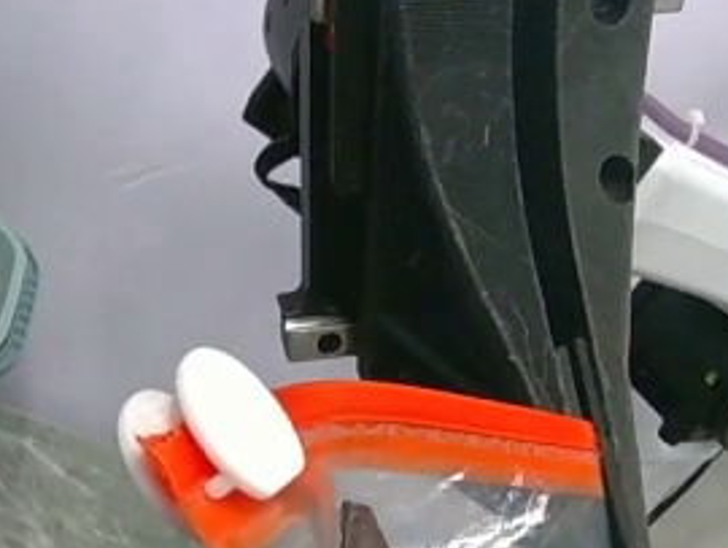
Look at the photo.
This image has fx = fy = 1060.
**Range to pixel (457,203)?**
7.8 inches

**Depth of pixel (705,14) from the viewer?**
33.7 inches

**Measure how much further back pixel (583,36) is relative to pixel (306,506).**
3.0 inches

